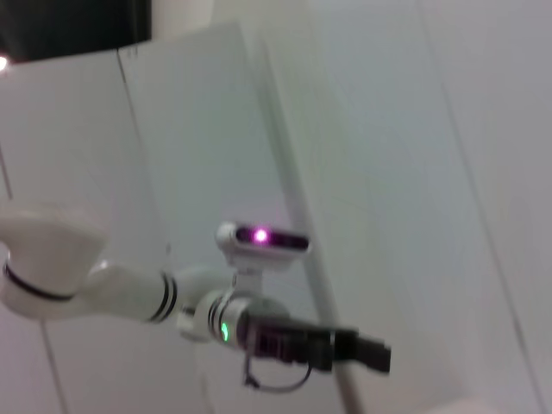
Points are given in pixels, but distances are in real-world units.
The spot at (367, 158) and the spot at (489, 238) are 0.34 metres apart.
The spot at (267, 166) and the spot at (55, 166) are 0.55 metres apart.
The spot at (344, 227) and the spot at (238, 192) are 0.36 metres apart.
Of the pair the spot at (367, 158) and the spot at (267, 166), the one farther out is the spot at (267, 166).
